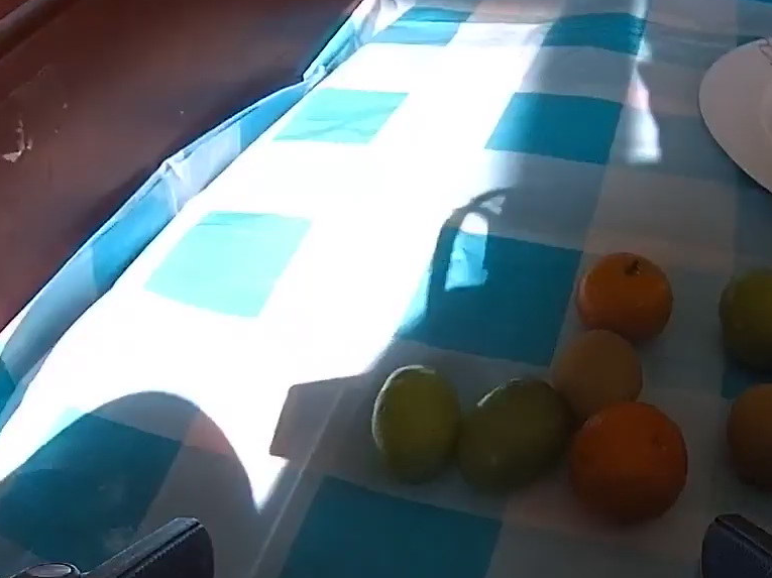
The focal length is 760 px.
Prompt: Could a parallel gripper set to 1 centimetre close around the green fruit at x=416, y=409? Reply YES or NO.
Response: NO

